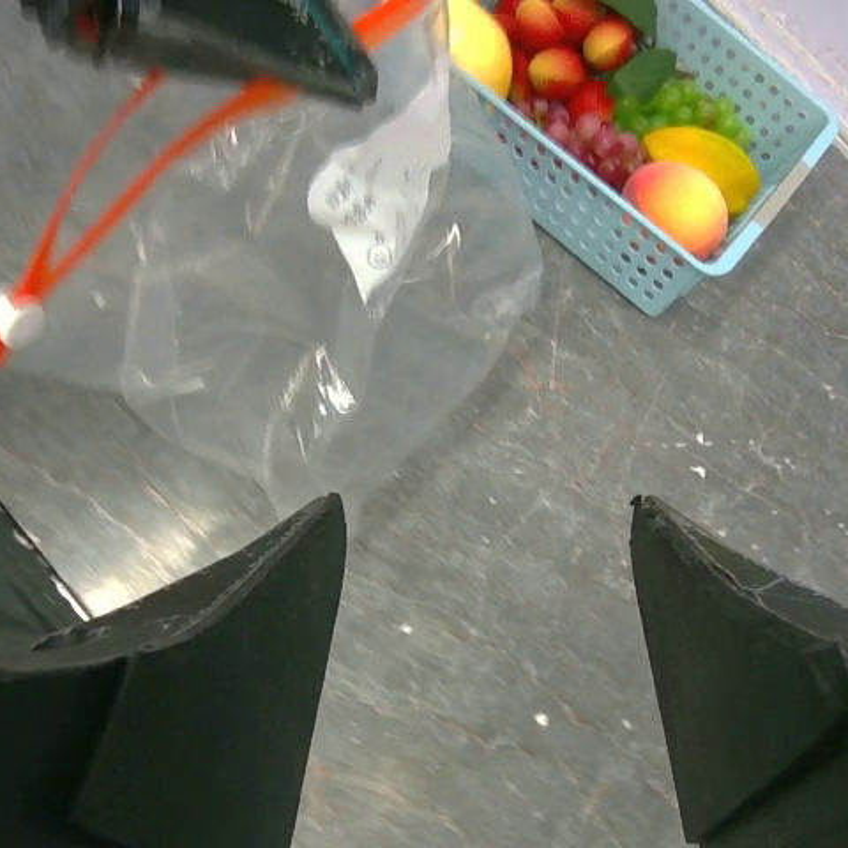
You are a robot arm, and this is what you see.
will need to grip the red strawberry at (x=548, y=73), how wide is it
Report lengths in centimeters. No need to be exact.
4
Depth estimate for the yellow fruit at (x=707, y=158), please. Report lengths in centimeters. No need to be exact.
52
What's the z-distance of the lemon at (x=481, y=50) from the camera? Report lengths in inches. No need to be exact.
19
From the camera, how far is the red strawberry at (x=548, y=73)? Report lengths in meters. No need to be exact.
0.50
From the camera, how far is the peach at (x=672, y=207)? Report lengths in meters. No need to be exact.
0.47
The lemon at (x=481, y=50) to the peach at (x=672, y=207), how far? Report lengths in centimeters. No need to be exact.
17
